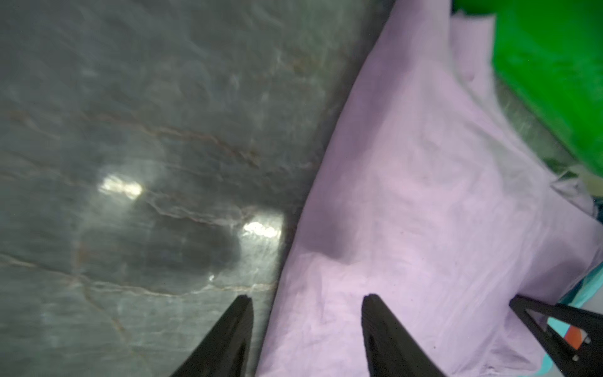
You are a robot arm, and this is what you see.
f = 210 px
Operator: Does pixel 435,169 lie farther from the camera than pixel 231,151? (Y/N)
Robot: Y.
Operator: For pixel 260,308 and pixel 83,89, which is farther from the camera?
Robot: Pixel 260,308.
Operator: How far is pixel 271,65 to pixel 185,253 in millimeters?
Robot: 83 millimetres.
